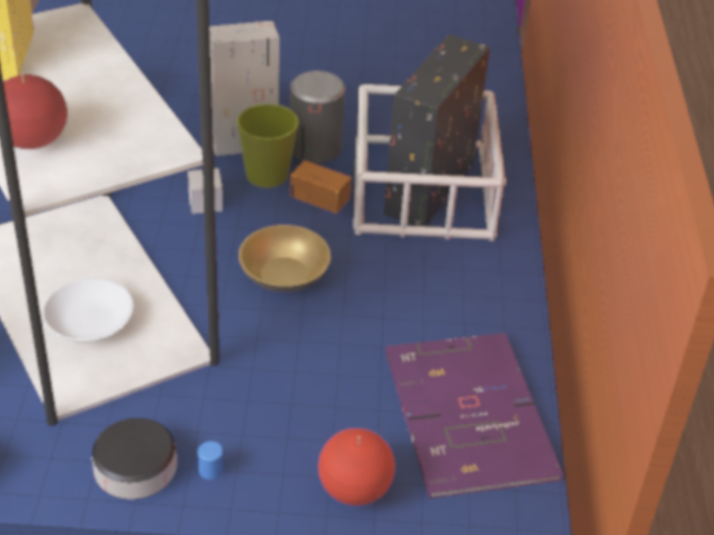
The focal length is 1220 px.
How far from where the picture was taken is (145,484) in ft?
4.083

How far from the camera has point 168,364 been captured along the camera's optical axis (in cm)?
139.1

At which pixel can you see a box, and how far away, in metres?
[319,187], 1.599 metres

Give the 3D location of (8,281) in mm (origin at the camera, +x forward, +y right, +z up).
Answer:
(1478, -420, -17)

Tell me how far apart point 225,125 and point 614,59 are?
55.1cm

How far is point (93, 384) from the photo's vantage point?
1363mm

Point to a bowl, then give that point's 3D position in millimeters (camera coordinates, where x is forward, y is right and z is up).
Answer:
[284,258], at (1538, -91, 12)

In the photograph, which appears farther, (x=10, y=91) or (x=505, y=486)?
(x=505, y=486)

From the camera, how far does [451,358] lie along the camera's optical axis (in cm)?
141.6

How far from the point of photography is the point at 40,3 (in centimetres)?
197.0

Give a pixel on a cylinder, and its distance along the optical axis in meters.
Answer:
(210, 460), 1.261 meters

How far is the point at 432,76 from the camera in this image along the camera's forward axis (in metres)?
1.521

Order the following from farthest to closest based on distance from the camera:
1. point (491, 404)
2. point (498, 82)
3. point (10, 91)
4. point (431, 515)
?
1. point (498, 82)
2. point (491, 404)
3. point (431, 515)
4. point (10, 91)

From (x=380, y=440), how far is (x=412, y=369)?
0.547 feet

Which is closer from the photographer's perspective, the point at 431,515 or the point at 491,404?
the point at 431,515

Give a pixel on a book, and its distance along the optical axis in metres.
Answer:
(471, 415), 1.354 metres

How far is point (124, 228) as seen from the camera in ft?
5.119

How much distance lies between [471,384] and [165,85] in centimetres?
71.9

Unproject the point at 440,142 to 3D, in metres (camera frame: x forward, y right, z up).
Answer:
(1.527, 0.104, 0.156)

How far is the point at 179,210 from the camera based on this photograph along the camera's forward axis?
63.09 inches

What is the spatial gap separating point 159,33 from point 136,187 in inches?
15.40
